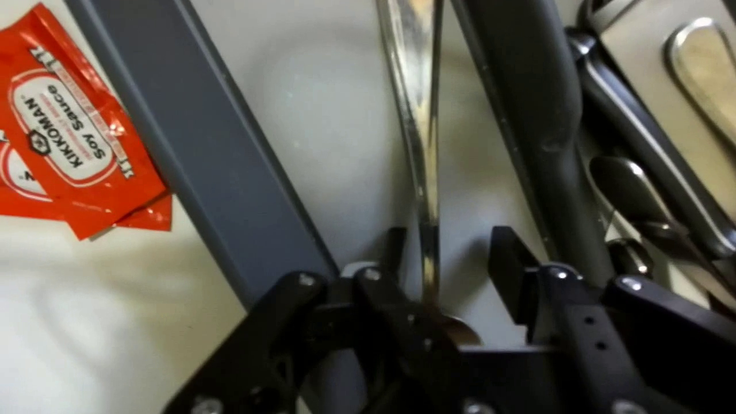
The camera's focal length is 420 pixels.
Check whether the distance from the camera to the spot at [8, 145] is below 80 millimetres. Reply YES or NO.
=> NO
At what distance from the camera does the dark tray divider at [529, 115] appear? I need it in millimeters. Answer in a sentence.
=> It's 150 millimetres away.
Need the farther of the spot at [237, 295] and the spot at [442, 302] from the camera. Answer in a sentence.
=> The spot at [442, 302] is more distant.
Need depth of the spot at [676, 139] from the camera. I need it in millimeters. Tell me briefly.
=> Roughly 151 millimetres.
